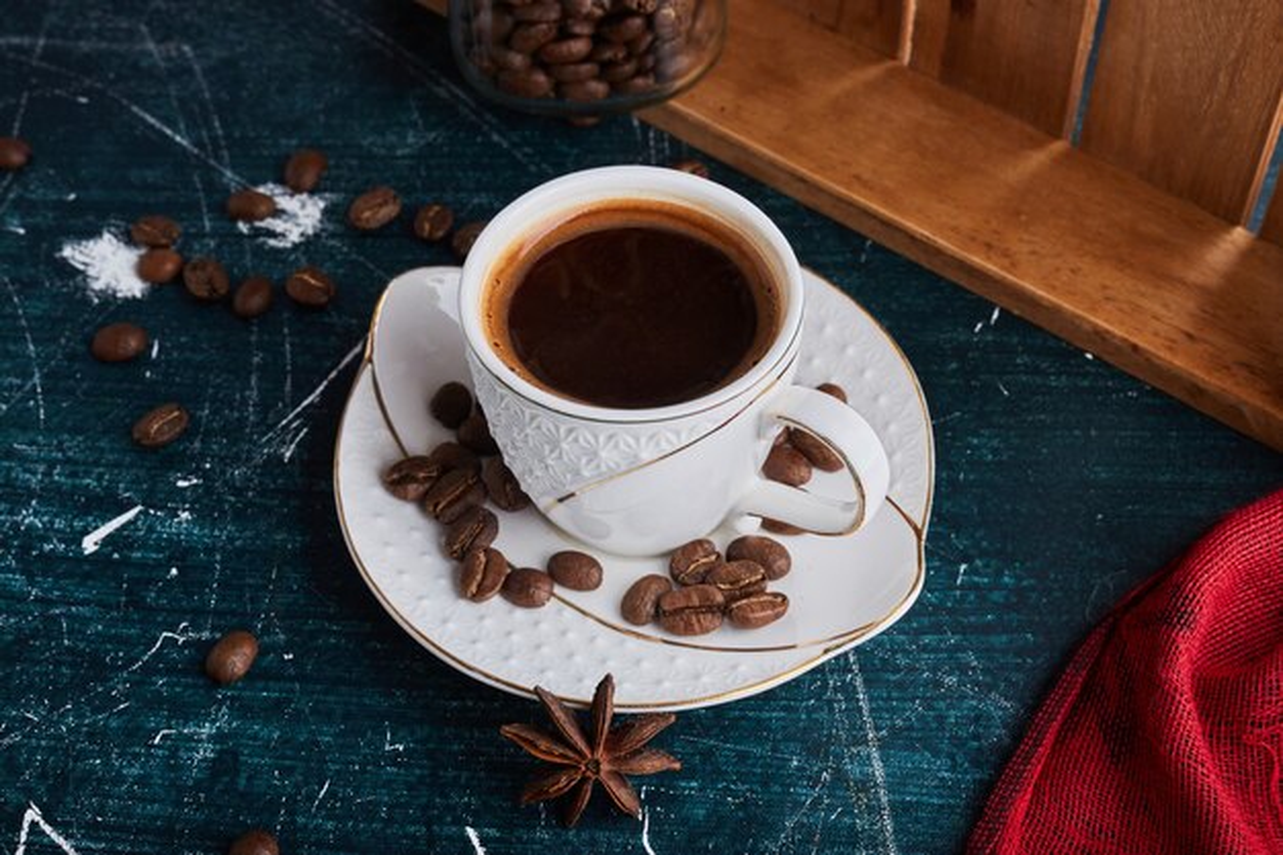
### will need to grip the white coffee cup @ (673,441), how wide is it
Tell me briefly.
For the white coffee cup @ (673,441), the width is 83 millimeters.

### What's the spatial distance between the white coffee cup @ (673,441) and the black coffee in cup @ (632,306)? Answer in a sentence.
Going straight from the white coffee cup @ (673,441) to the black coffee in cup @ (632,306) covers 44 millimeters.

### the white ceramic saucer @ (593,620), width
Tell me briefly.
Measured across, the white ceramic saucer @ (593,620) comes to 137 millimeters.

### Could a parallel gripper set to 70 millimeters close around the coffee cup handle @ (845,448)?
yes

